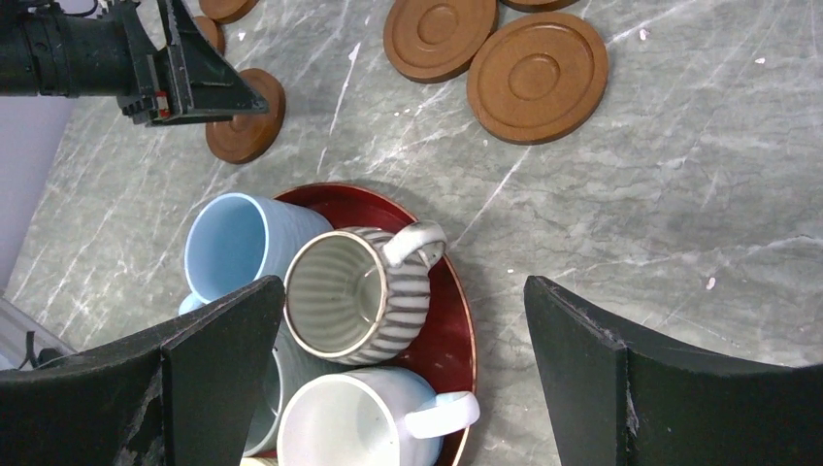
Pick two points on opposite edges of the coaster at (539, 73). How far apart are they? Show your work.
Real span: about 10.9 cm
Edge pixels: (468, 78), (607, 78)
Span in pixels = 607 - 468 = 139 px
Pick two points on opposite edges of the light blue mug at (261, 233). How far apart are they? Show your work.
Real span: about 11.4 cm
Edge pixels: (185, 260), (319, 214)
Span in pixels = sqrt((319 - 185)^2 + (260 - 214)^2) = 142 px
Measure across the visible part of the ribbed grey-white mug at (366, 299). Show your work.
Real span: about 9.4 cm
Edge pixels: (360, 227), (373, 364)
Span in pixels = sqrt((373 - 360)^2 + (364 - 227)^2) = 138 px
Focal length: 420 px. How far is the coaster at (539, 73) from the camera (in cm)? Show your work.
Distance = focal length * real span / span in pixels = 420 * 10.9 / 139 = 32.9 cm
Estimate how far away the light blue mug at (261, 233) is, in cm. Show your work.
Distance = focal length * real span / span in pixels = 420 * 11.4 / 142 = 33.7 cm
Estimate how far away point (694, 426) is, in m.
0.058
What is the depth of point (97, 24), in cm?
31.0
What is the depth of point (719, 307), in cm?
26.3
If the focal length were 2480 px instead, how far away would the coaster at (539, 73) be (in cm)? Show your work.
Distance = focal length * real span / span in pixels = 2480 * 10.9 / 139 = 194.5 cm
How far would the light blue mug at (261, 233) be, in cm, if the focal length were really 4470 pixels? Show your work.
Distance = focal length * real span / span in pixels = 4470 * 11.4 / 142 = 358.9 cm
